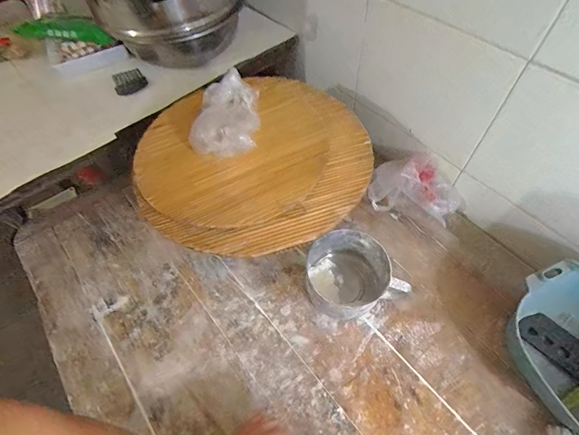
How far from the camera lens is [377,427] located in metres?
0.479

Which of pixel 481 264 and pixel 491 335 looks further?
pixel 481 264

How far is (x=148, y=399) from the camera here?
1.714 feet

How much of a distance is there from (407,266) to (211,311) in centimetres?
39.8

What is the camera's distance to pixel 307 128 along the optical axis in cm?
62.3

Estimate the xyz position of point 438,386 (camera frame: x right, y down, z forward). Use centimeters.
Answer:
(24.7, 28.0, 50.5)

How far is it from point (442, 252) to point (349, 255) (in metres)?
0.195

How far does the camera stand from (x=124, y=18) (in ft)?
2.330

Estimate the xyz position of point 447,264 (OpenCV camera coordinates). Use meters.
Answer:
(0.321, 0.095, 0.624)

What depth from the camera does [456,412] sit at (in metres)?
0.486

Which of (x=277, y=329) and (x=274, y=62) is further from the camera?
(x=274, y=62)

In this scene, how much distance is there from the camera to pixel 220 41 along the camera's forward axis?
2.506 ft

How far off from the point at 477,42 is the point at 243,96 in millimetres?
588

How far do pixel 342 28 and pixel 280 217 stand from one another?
676mm

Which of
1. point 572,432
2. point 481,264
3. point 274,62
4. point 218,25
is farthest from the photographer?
point 274,62

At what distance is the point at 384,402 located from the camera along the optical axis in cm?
49.8

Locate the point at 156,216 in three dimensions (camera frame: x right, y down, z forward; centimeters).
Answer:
(-22.7, -0.2, 53.4)

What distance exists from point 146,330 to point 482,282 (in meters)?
0.650

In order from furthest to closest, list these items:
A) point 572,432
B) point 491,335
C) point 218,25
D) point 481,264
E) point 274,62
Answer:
1. point 274,62
2. point 218,25
3. point 481,264
4. point 491,335
5. point 572,432

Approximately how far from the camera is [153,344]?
0.566 metres

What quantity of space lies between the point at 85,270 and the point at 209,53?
1.906ft

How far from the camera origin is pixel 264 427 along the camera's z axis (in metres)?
0.412
